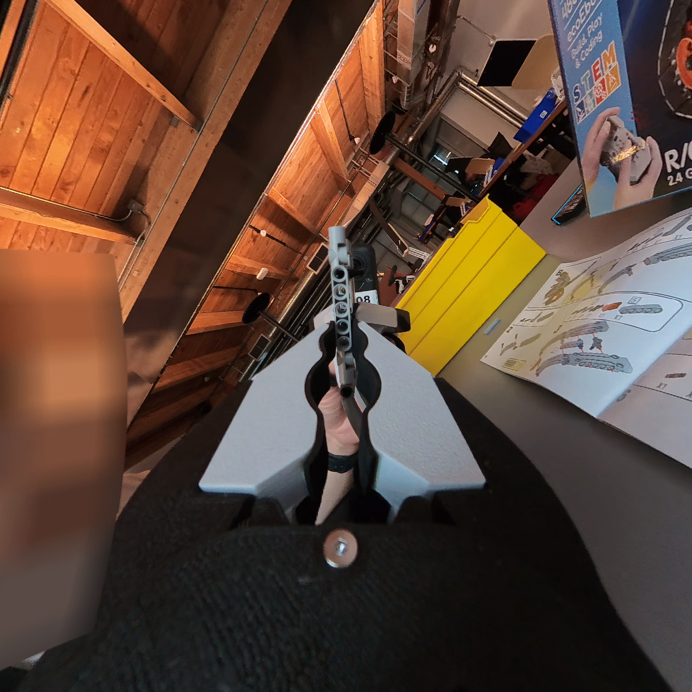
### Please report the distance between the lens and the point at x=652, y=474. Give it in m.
It's about 0.110 meters away.

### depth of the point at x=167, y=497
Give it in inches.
2.4 inches.

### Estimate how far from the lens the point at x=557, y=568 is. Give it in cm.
Around 5.1 centimeters.

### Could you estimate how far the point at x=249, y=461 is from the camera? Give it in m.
Looks like 0.069 meters.

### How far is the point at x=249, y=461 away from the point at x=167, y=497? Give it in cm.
~1.7 centimeters

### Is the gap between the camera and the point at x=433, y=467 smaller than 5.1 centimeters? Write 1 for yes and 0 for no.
0

